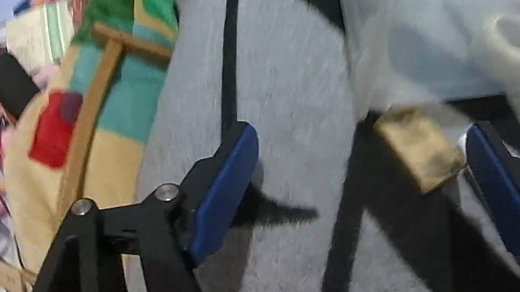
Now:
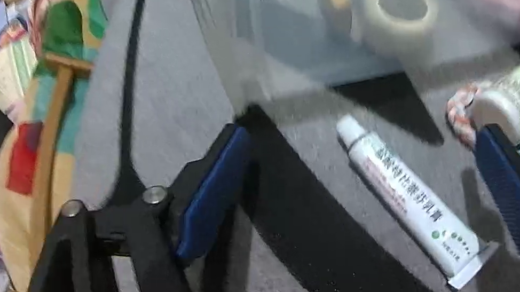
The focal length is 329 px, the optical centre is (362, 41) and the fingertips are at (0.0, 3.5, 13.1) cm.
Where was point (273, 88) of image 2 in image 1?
[395, 97]
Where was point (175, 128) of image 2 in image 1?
[288, 127]
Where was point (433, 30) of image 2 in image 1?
out of view
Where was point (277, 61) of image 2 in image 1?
[399, 72]
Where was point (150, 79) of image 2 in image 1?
[254, 73]
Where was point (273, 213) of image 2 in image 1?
[401, 218]
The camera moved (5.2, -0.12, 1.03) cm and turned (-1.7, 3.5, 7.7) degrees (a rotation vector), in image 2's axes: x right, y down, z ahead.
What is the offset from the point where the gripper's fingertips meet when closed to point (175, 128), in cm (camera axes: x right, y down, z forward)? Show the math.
Match in image 1: (288, 127)
Lens distortion: too large to triangulate
Estimated depth ≈ 13.3 cm
Right of the camera ≈ -8.8 cm
Down from the camera ≈ 4.1 cm
From the fingertips = (right, down, depth) − fingertips = (-8.8, 4.1, 13.3) − (0.0, 3.5, 13.1) = (-8.8, 0.6, 0.2) cm
Between the fingers? no
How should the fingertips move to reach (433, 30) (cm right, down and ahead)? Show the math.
Match in image 1: out of view, so can't triangulate
Estimated depth ≈ 15.1 cm
Right of the camera = (x − centre x) × depth / focal length = (433 − 362) × 15.1 / 329 = 3.3 cm
Down from the camera = (y − centre y) × depth / focal length = (30 − 41) × 15.1 / 329 = -0.5 cm
From the fingertips = (right, down, depth) − fingertips = (3.3, -0.5, 15.1) − (0.0, 3.5, 13.1) = (3.3, -4.0, 2.0) cm
Between the fingers? no
